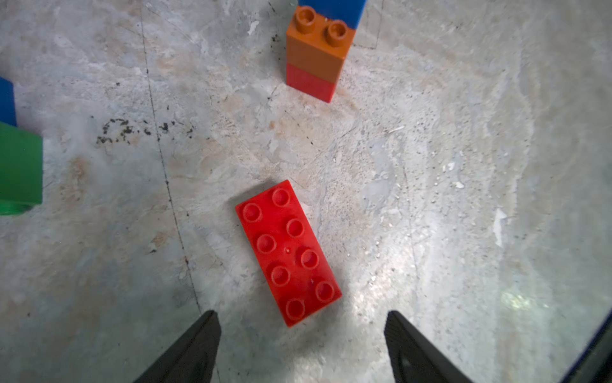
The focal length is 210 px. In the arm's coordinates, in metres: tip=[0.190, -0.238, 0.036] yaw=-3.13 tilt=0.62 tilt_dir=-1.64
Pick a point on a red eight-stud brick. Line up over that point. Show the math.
Red eight-stud brick: at (288, 254)
Where the gripper would land: (301, 308)
Error right in the picture ≈ -0.007 m
Error up in the picture ≈ 0.024 m
Picture right, in the arm's axes = (cos(yaw), sin(yaw)) = (cos(-3.13), sin(-3.13)) = (-1.000, -0.012)
Picture up, in the arm's axes = (-sin(yaw), cos(yaw)) = (0.012, -1.000)
Move = error right * picture right + error up * picture up = -0.007 * (-1.000, -0.012) + 0.024 * (0.012, -1.000) = (0.007, -0.024) m
Target = tip + move = (0.190, -0.238) + (0.007, -0.024) = (0.197, -0.262) m
Length of the move = sqrt(0.007^2 + (-0.024)^2) = 0.025 m
Lined up before moving (within 0.02 m)? 0.025 >= 0.02, so no
